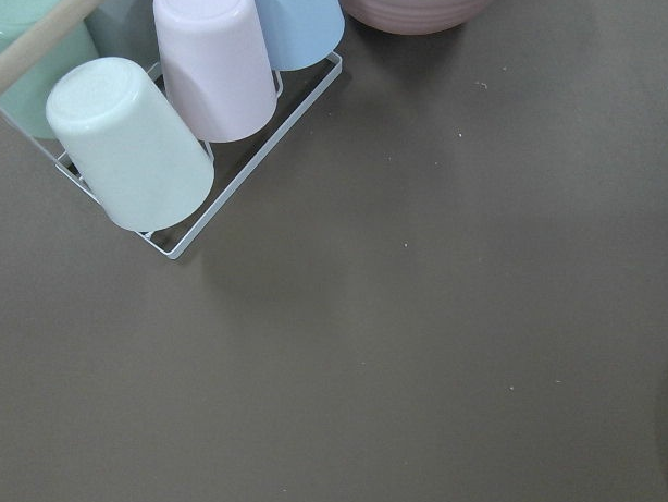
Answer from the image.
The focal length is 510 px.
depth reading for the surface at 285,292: 395 millimetres
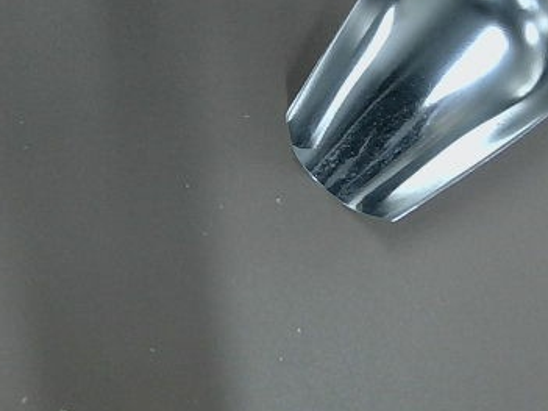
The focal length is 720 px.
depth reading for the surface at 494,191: 342 millimetres
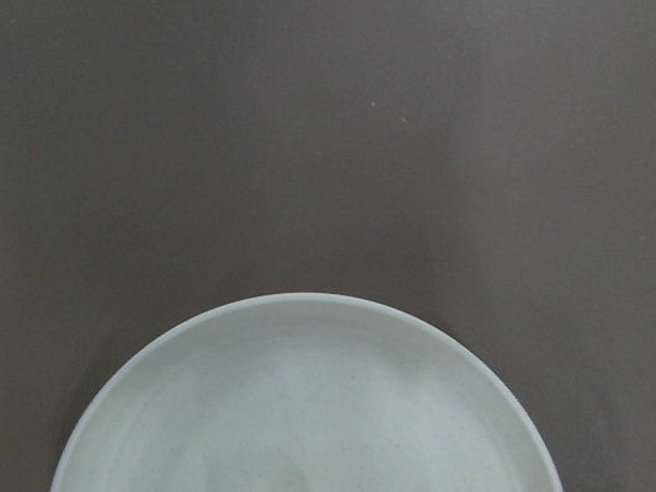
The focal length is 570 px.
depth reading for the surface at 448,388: 221 millimetres
